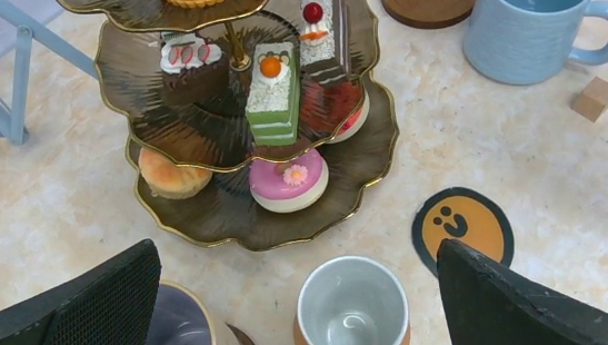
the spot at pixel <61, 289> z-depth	0.10 meters.
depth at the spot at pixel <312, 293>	0.31 meters.
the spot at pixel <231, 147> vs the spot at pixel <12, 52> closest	The spot at pixel <231, 147>.
